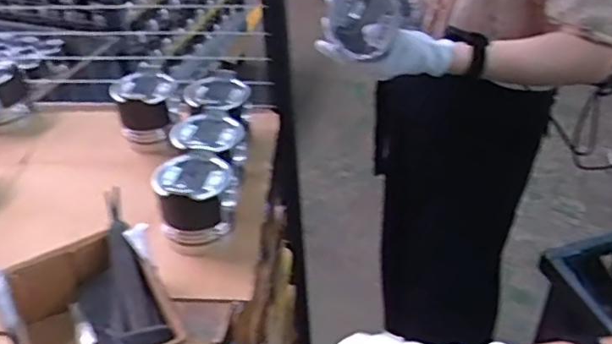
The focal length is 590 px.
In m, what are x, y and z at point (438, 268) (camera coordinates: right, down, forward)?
(0.314, 0.229, 1.401)

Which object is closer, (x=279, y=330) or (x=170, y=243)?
(x=170, y=243)

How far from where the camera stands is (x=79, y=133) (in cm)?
101.2

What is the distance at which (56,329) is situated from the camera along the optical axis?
0.680 meters

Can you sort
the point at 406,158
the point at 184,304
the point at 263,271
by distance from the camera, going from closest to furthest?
the point at 184,304, the point at 263,271, the point at 406,158

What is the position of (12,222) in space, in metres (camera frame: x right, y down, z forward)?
(-0.405, 0.070, 0.821)

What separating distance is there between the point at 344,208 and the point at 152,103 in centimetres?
108.0

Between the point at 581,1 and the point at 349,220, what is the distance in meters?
1.204

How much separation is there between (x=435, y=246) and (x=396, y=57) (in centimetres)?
70.4

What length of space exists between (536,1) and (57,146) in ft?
2.553

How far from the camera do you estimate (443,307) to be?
1456 millimetres

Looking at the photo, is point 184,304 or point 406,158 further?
point 406,158

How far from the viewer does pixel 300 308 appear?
1.408m

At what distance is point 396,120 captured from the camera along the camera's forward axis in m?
1.124

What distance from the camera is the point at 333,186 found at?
7.188ft

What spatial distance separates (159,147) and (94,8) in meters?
0.266

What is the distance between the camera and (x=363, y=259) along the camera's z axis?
1.849 meters

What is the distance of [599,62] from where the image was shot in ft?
2.653

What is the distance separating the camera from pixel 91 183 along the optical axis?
2.953 ft

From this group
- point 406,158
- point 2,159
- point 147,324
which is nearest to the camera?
point 147,324

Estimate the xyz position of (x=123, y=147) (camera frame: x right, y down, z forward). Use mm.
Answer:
(-298, -40, 968)

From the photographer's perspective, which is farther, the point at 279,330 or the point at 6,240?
the point at 279,330

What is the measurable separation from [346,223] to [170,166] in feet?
3.826
